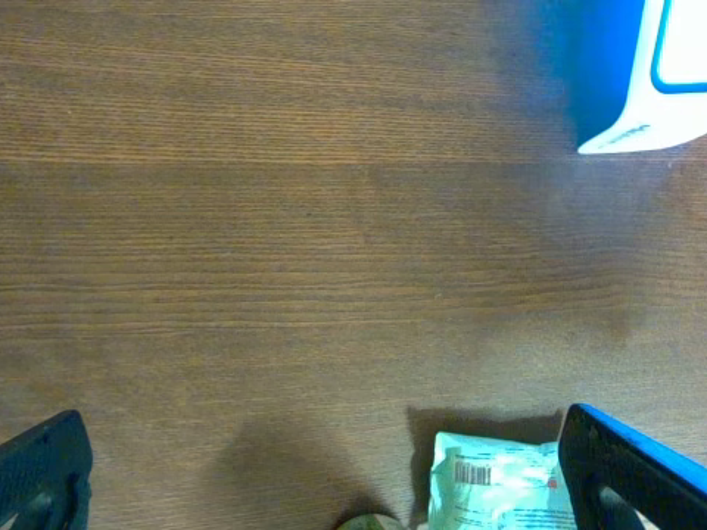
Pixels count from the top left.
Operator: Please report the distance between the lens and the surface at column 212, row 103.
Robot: 29.3 cm
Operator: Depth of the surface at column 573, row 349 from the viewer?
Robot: 35.3 cm
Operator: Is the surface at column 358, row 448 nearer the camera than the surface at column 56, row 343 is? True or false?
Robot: False
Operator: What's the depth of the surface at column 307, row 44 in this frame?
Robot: 30.6 cm
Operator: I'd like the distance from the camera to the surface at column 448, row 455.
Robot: 31.3 cm
